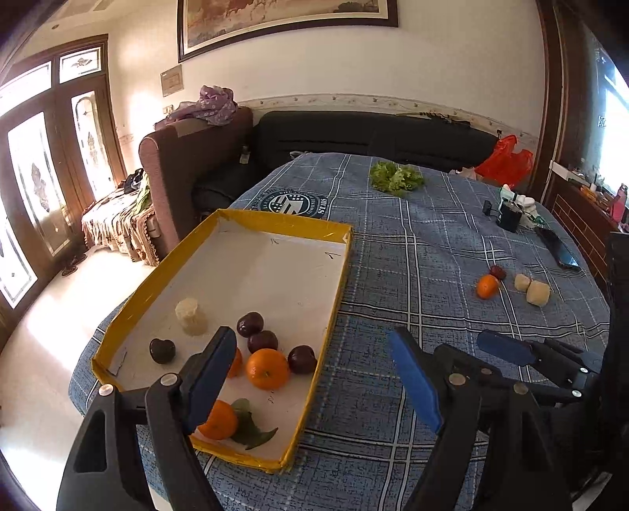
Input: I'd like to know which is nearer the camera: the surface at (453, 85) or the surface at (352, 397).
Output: surface at (352, 397)
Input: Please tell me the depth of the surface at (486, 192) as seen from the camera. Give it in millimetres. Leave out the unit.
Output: 547
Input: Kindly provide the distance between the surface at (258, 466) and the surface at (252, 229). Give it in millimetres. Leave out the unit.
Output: 338
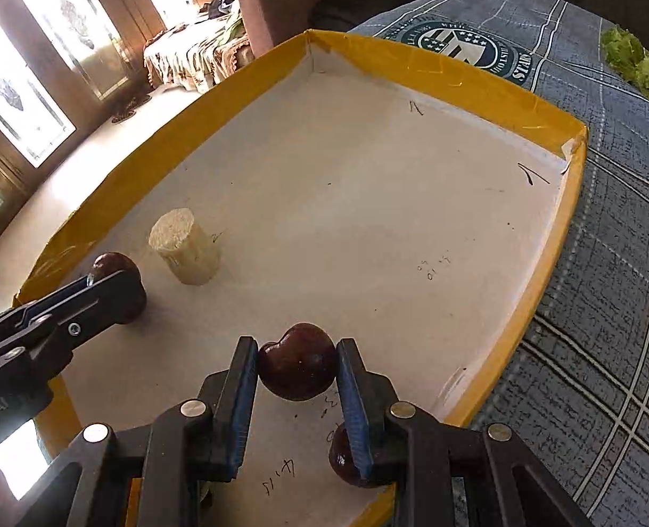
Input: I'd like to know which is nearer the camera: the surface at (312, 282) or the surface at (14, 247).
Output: surface at (312, 282)
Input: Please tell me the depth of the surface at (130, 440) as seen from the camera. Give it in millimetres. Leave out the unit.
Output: 62
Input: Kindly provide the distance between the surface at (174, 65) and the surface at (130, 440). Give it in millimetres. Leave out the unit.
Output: 2272
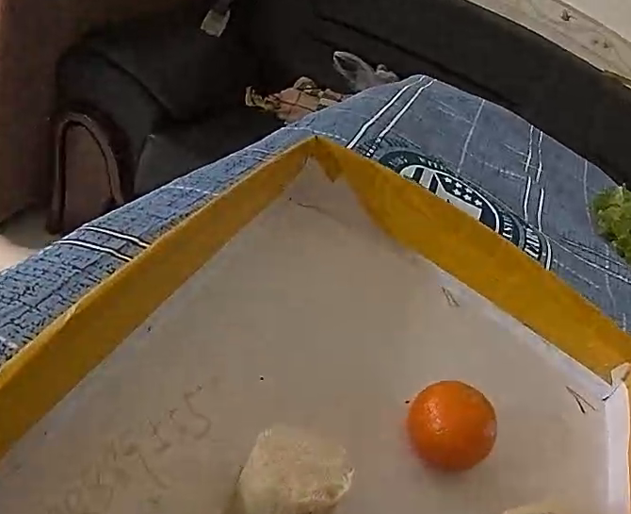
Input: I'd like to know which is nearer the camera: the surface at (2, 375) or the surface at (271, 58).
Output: surface at (2, 375)
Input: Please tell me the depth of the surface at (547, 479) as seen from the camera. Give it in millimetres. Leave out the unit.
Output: 235
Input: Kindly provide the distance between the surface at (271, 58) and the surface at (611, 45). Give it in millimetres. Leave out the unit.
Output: 1006
